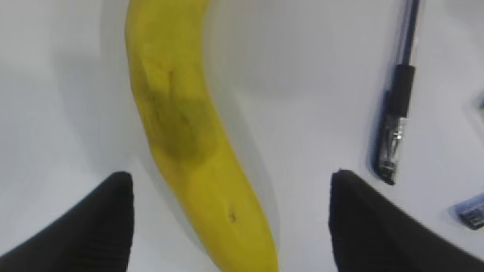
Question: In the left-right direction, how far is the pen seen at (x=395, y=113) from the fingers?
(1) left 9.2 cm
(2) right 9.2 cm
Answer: (2)

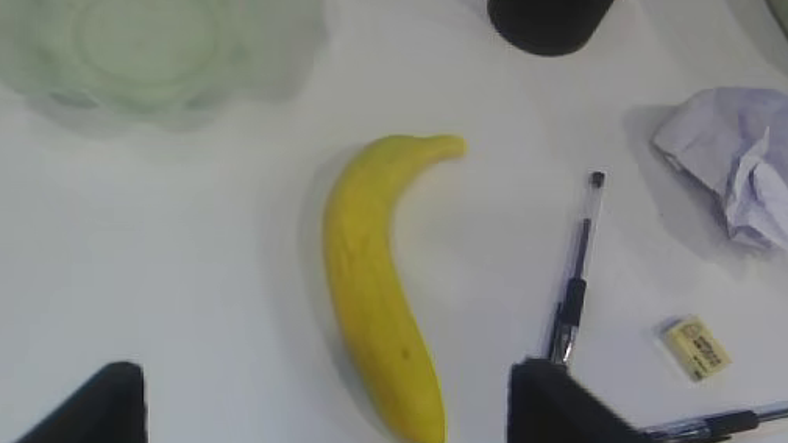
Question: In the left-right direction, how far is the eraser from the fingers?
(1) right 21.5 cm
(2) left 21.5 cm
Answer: (1)

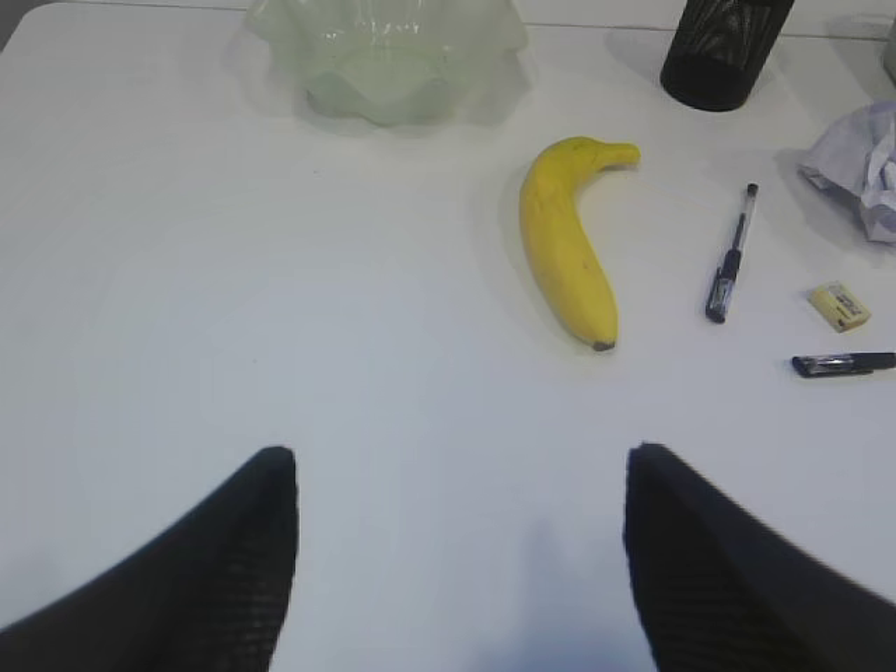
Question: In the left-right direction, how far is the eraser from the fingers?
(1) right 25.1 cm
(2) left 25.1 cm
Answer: (1)

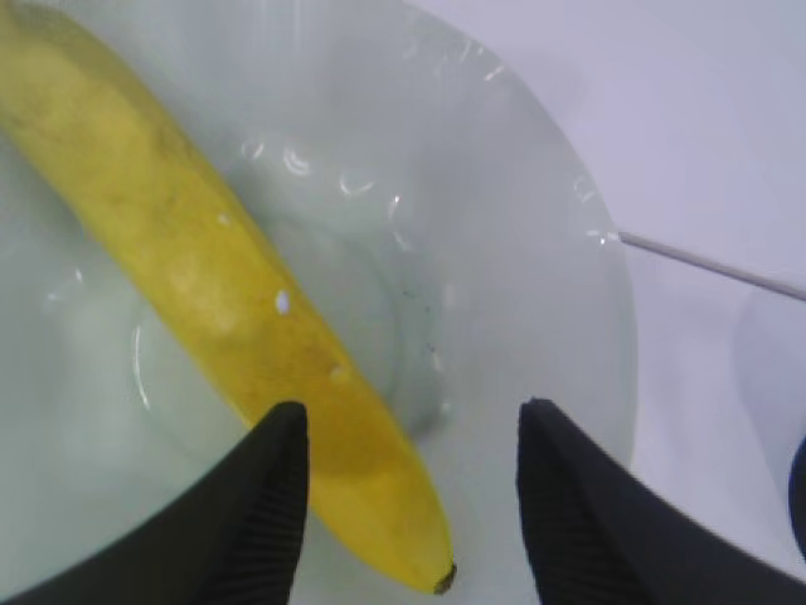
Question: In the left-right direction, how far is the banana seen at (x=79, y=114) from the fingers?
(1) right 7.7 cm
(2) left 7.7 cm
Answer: (2)

